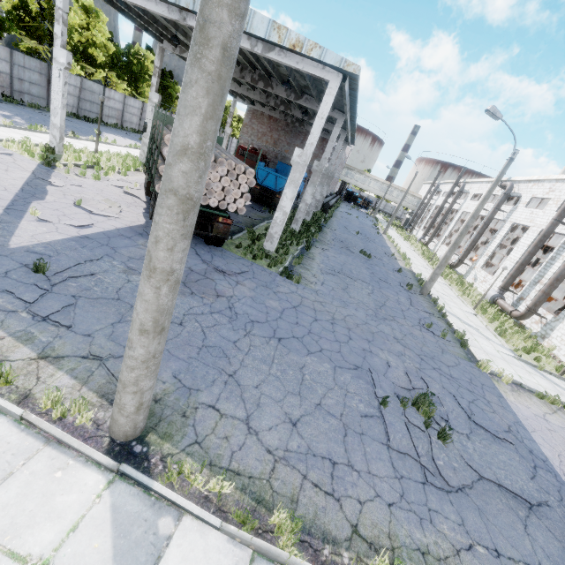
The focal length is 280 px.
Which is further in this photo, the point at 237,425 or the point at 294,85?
the point at 294,85

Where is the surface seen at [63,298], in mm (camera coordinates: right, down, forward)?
(-4681, 348, 6027)

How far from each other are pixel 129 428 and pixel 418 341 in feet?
34.3

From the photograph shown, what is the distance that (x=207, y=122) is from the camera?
2502mm

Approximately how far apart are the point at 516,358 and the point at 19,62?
40.4m

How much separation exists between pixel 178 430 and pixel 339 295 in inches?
360

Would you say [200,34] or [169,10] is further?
[169,10]

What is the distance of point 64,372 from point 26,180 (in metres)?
10.2

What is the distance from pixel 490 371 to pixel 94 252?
1456cm

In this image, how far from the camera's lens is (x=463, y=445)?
676 cm

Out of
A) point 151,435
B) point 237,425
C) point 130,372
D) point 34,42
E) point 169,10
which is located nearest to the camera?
point 130,372

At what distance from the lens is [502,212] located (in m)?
29.9

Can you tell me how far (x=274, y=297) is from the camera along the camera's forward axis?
32.5 feet

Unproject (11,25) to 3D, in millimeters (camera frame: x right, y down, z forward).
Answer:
(-22359, -21265, 23344)

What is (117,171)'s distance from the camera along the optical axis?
16.7 metres

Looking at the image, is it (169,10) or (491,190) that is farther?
(491,190)

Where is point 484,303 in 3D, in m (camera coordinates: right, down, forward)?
(15.23, 1.57, 21.33)

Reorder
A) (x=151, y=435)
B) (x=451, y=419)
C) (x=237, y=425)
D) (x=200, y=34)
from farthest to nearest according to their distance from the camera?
1. (x=451, y=419)
2. (x=237, y=425)
3. (x=151, y=435)
4. (x=200, y=34)

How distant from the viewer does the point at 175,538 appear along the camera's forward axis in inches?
130

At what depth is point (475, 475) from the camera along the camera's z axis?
6.04m

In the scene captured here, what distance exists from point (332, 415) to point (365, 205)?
7836 cm

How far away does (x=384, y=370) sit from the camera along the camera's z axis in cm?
838

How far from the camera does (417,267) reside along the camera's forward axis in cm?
2609
